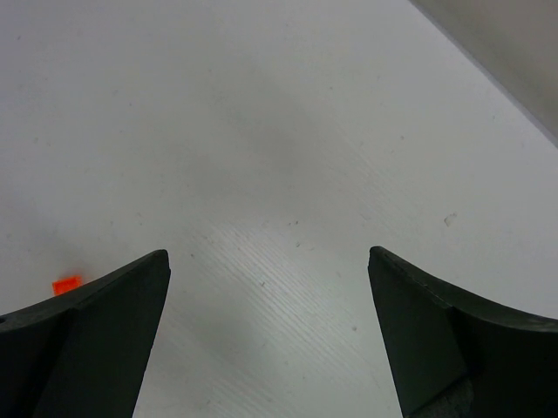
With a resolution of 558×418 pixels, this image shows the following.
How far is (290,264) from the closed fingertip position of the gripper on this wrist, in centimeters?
14.0

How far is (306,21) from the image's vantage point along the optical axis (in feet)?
1.125

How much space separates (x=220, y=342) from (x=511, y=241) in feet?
1.007

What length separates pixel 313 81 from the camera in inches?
12.98

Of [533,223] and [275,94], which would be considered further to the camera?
[533,223]

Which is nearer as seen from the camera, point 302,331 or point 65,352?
point 65,352

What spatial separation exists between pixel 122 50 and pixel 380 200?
261 millimetres

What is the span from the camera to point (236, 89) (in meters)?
0.307

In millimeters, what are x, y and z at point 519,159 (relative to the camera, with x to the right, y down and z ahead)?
(266, -58, 381)

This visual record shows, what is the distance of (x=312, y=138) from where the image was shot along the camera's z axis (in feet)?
1.038

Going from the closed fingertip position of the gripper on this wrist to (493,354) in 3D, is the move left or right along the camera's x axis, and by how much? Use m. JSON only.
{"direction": "right", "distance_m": 0.044}

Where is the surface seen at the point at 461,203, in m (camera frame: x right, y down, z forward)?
(0.183, -0.008, 0.346)

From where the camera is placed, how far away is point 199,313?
0.852ft

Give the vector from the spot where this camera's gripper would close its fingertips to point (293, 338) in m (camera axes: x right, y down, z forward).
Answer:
(0.015, 0.082, 0.125)

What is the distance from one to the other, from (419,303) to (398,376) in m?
0.034

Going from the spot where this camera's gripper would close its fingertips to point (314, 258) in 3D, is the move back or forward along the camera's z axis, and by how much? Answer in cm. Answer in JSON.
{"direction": "forward", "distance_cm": 14.4}

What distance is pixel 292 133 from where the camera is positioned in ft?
1.023

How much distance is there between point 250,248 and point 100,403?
0.628 ft

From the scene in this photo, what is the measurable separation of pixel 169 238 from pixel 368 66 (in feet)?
0.847

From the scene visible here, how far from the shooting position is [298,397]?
26.6 cm

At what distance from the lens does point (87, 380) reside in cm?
8.6

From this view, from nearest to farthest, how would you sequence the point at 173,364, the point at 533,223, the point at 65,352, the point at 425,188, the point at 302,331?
the point at 65,352 → the point at 173,364 → the point at 302,331 → the point at 425,188 → the point at 533,223

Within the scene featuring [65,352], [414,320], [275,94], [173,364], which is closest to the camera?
[65,352]

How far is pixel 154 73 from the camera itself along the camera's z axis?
290 mm

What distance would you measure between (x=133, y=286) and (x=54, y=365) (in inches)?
1.58

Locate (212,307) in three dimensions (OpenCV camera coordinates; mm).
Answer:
(-52, 74, 263)

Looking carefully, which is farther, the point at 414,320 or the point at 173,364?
the point at 173,364
